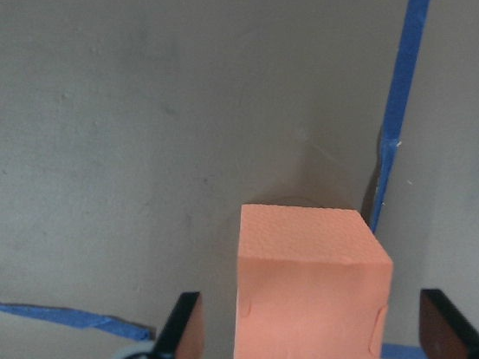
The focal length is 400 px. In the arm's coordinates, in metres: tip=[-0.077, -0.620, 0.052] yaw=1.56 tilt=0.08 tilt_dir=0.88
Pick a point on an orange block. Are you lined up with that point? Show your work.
Orange block: at (316, 270)
Going straight down, the gripper lands at: (308, 304)
Offset right in the image ≈ 0.002 m
Offset up in the image ≈ 0.018 m
Image right, in the arm's axes = (cos(yaw), sin(yaw)) = (cos(1.56), sin(1.56)) = (0.011, 1.000)
Image up, in the arm's axes = (-sin(yaw), cos(yaw)) = (-1.000, 0.011)
Move = offset right * image right + offset up * image up = 0.002 * (0.011, 1.000) + 0.018 * (-1.000, 0.011) = (-0.018, 0.002) m
New position = tip + move = (-0.077, -0.620) + (-0.018, 0.002) = (-0.095, -0.618) m
Length of the move = sqrt((-0.018)^2 + 0.002^2) = 0.018 m
Lined up (within 0.02 m)? 0.018 < 0.02, so yes
